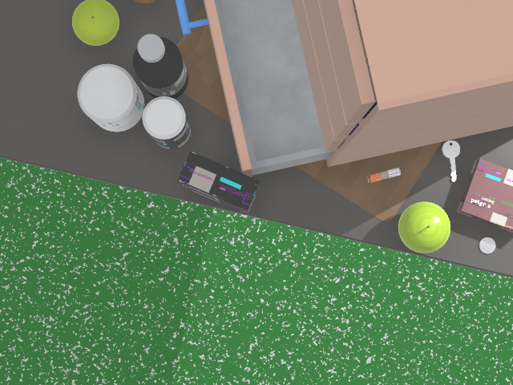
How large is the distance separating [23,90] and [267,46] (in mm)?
331

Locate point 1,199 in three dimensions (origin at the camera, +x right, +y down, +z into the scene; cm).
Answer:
(-55.1, 1.5, 241.4)

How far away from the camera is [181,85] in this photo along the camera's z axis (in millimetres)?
1441

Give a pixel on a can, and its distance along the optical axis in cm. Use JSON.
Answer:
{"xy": [167, 122], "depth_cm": 136.2}

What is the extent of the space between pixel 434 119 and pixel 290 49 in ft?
1.401

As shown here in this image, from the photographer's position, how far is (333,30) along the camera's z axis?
3.239 ft

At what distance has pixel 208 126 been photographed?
149.6 centimetres

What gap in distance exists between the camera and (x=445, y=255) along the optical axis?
1489 mm

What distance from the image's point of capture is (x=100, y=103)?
138.6cm

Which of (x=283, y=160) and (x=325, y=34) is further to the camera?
(x=283, y=160)

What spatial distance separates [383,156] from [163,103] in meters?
0.319

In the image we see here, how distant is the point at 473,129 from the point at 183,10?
0.394m

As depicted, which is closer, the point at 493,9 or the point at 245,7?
the point at 493,9

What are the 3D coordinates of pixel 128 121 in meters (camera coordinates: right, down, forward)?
(-0.164, -0.091, 1.434)

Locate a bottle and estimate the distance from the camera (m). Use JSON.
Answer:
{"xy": [160, 66], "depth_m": 1.319}

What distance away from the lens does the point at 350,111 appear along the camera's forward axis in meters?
0.994

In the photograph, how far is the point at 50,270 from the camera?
240.6cm

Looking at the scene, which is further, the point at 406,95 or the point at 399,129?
the point at 399,129

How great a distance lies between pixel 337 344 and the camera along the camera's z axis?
2.401 metres
